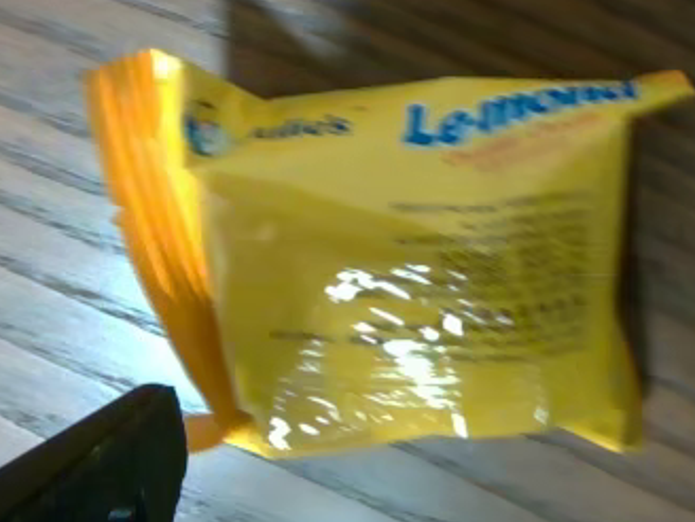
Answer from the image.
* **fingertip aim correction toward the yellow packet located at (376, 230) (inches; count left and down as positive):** +0.3, -1.1
